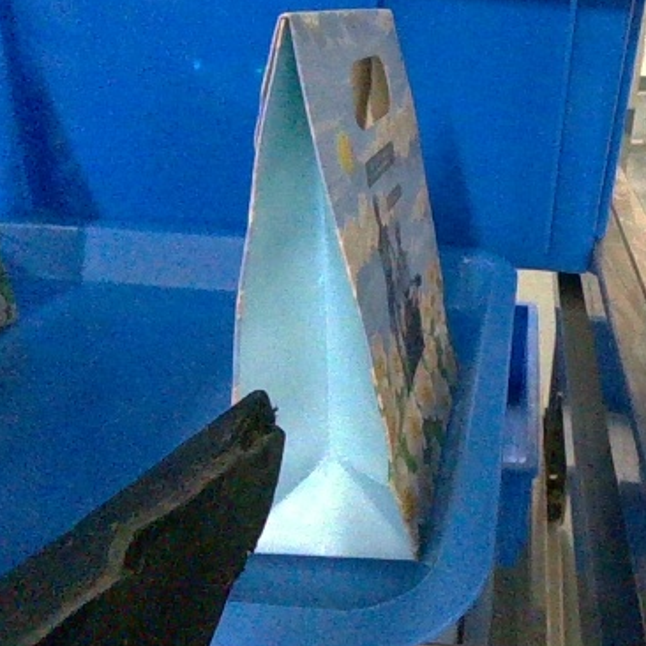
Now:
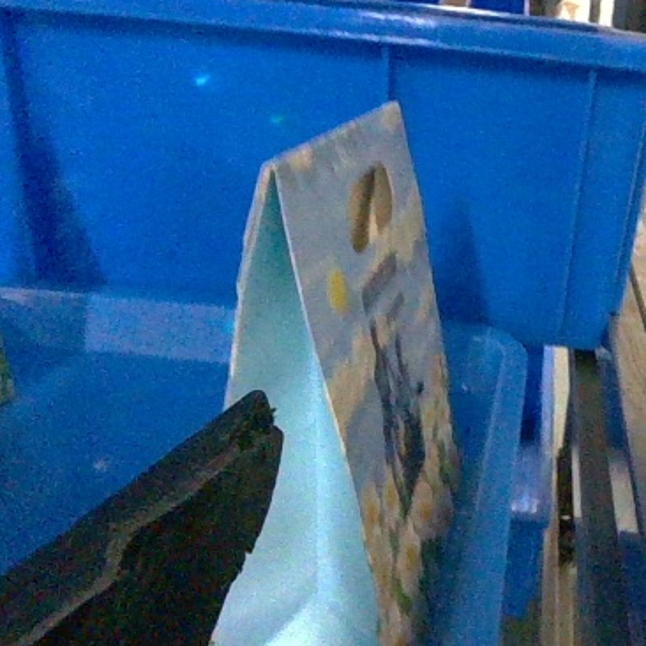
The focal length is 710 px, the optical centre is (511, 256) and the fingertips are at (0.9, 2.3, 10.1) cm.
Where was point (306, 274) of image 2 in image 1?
[318, 124]
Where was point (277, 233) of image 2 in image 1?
[292, 79]
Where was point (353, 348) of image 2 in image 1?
[360, 212]
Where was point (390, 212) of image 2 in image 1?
[387, 106]
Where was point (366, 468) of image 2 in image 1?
[374, 321]
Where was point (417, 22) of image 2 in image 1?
out of view
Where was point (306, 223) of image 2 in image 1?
[317, 78]
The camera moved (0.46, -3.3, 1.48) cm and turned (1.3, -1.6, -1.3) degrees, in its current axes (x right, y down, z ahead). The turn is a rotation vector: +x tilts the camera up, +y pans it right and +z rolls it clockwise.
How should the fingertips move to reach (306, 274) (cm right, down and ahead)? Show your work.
In image 1: (318, 124)
Lens distortion: small
Without the rotation = (318, 124) rotated by (-1.3, 1.6, 1.3) degrees = (343, 137)
Shift in y = 137 − 274 = -137 px
Pixels from centre = 137 − 256 = -119 px
Depth = (focal length × move down − pixels from centre × move ahead) / shift = (710 × (-3.3) − (-119) × 1.48) / (-137) = (-2343 − (-176.12)) / (-137) = -2166.88 / (-137) = 15.8 cm
Right of the camera = (x − centre x) × depth / focal length = (306 − 511) × 15.8 / 710 = -4.6 cm
Down from the camera = (y − centre y) × depth / focal length = (274 − 256) × 15.8 / 710 = 0.4 cm
Offset = (right, down, depth) − fingertips = (-4.6, 0.4, 15.8) − (0.9, 2.3, 10.1) = (-5.5, -1.9, 5.7) cm
Between the fingers? no
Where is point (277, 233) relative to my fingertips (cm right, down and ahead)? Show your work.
In image 1: (292, 79)
Lens distortion: small
Without the rotation = (292, 79) rotated by (-1.3, 1.6, 1.3) degrees = (318, 93)
Shift in y = 93 − 233 = -140 px
Pixels from centre = 93 − 256 = -163 px
Depth = (focal length × move down − pixels from centre × move ahead) / shift = (710 × (-3.3) − (-163) × 1.48) / (-140) = (-2343 − (-241.24)) / (-140) = -2101.76 / (-140) = 15.0 cm
Right of the camera = (x − centre x) × depth / focal length = (277 − 511) × 15.0 / 710 = -4.9 cm
Down from the camera = (y − centre y) × depth / focal length = (233 − 256) × 15.0 / 710 = -0.5 cm
Offset = (right, down, depth) − fingertips = (-4.9, -0.5, 15.0) − (0.9, 2.3, 10.1) = (-5.8, -2.8, 4.9) cm
Between the fingers? no
